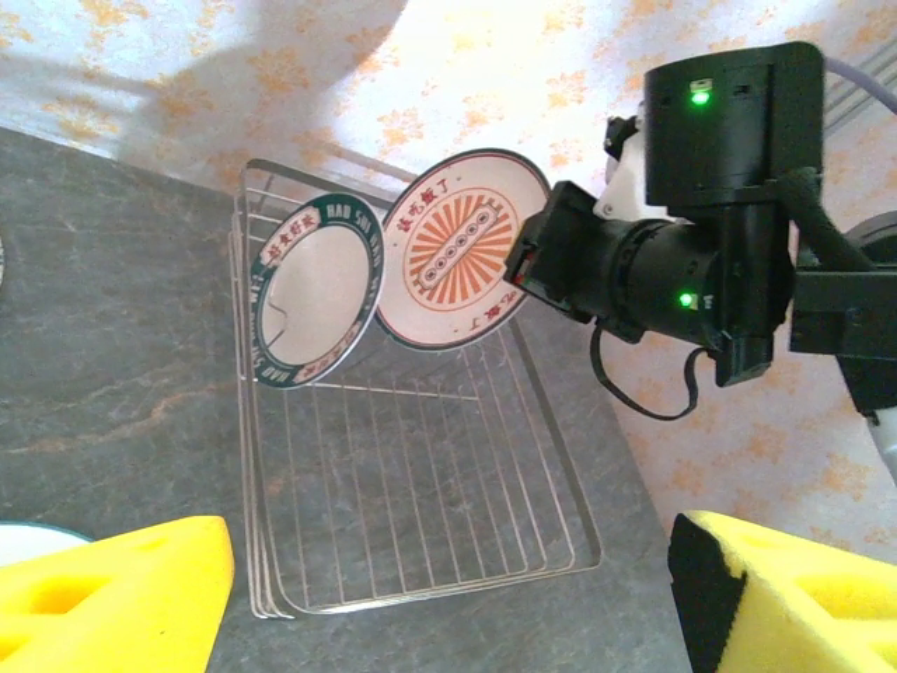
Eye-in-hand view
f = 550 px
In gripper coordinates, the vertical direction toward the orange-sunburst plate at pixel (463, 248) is down.
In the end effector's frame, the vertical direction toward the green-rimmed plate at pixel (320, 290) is down.
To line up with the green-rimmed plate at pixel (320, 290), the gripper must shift left.
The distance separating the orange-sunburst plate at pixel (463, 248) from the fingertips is 383 millimeters.
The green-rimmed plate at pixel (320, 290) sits 471 millimeters from the camera.
